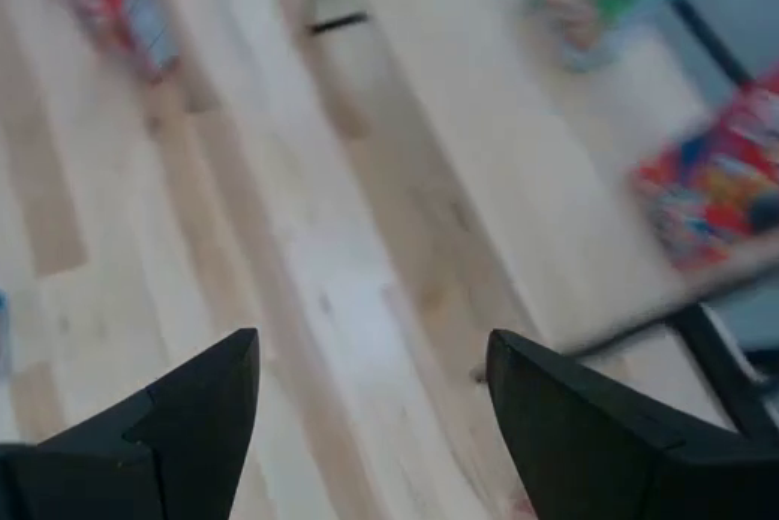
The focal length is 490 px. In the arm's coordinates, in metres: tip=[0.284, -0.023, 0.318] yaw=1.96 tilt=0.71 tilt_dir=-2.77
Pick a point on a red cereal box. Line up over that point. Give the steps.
Red cereal box: at (719, 189)
Where the gripper would land: (338, 420)
Offset right in the picture ≈ 0.207 m
Offset up in the picture ≈ 0.112 m
Picture right, in the arm's axes = (cos(yaw), sin(yaw)) = (cos(1.96), sin(1.96)) = (-0.379, 0.925)
Picture up, in the arm's axes = (-sin(yaw), cos(yaw)) = (-0.925, -0.379)
Move = offset right × picture right + offset up × picture up = 0.207 × (-0.379, 0.925) + 0.112 × (-0.925, -0.379) = (-0.182, 0.149) m
New position = tip + move = (0.284, -0.023) + (-0.182, 0.149) = (0.102, 0.126) m
Length of the move = √((-0.182)² + 0.149²) = 0.235 m
Lined up to begin with (within 0.02 m)? 0.235 ≥ 0.02, so no
